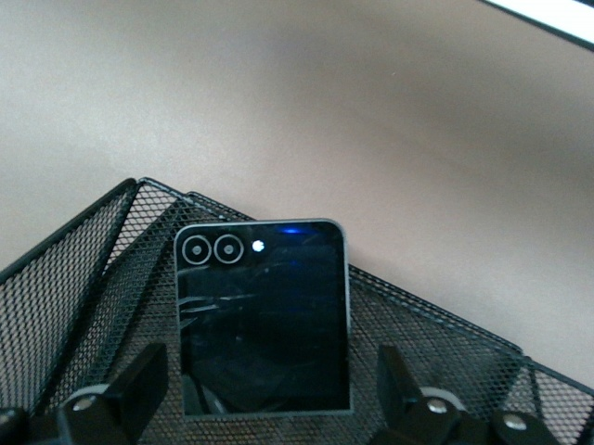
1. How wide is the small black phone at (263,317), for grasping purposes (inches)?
2.8 in
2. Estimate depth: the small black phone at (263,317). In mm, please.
153 mm
